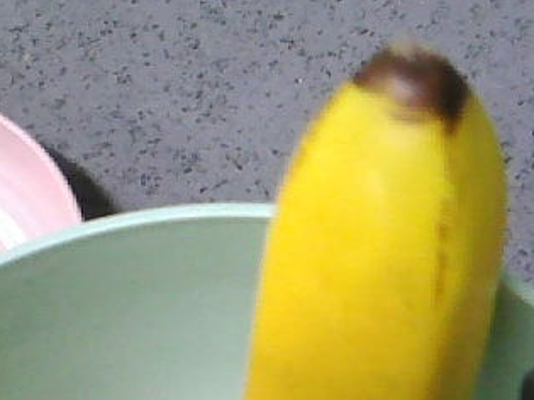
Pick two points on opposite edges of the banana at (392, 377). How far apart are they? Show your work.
Physical size ≈ 3.5 cm
Endpoints: (251, 349), (470, 393)
Size in the image = √((470 - 251)² + (393 - 349)²) = 223 px
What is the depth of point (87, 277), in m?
0.170
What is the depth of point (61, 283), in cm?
17.0
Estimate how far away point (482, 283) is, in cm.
12.2
